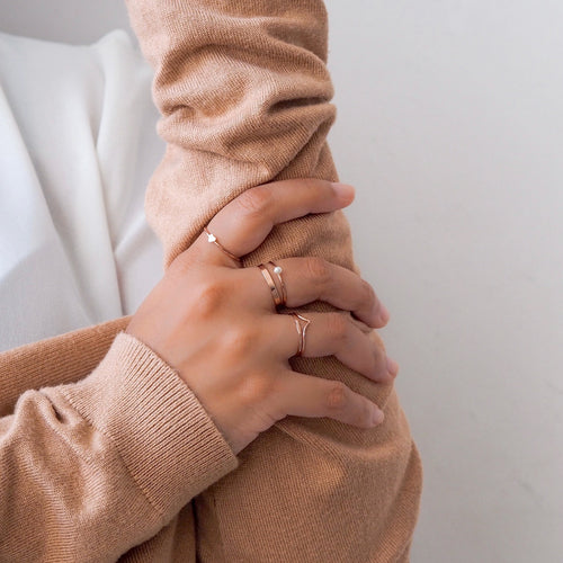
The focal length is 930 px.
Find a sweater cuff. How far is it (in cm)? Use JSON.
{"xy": [153, 425], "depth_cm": 38.0}
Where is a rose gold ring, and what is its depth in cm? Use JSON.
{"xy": [280, 282], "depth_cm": 40.5}
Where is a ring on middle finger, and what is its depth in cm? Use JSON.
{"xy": [271, 285], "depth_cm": 40.6}
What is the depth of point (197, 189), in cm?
42.6
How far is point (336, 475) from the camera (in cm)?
40.8
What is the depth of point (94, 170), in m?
0.50
